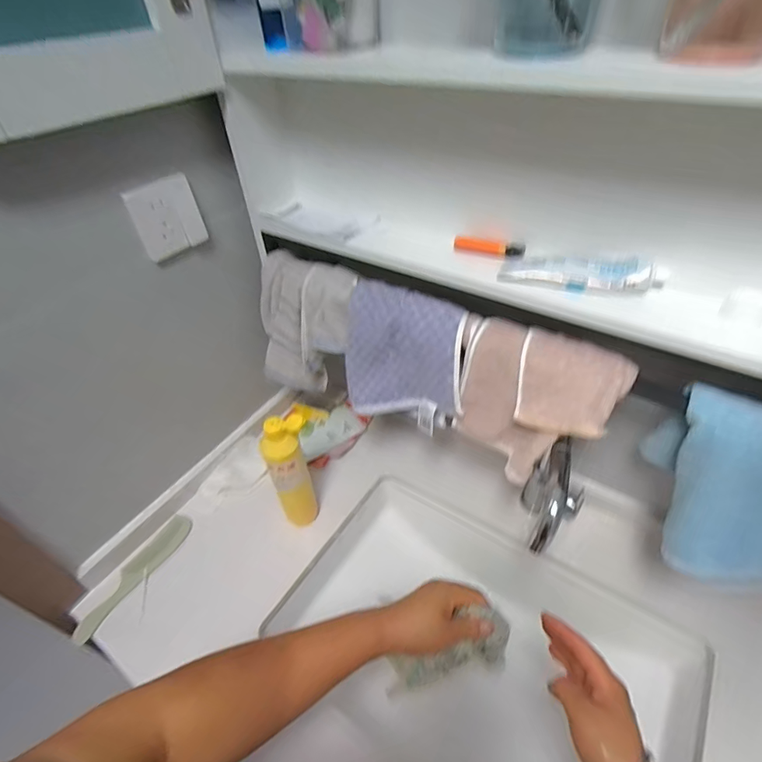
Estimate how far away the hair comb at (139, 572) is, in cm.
67.8
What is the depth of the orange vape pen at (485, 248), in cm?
51.5
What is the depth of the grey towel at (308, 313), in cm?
69.2
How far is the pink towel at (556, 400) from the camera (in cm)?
52.0
